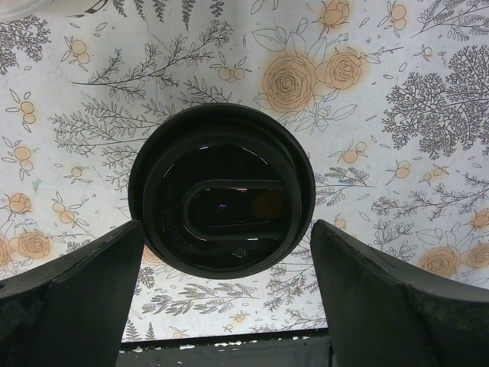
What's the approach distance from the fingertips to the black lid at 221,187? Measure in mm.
about 7 millimetres

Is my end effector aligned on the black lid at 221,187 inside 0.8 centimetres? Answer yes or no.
no

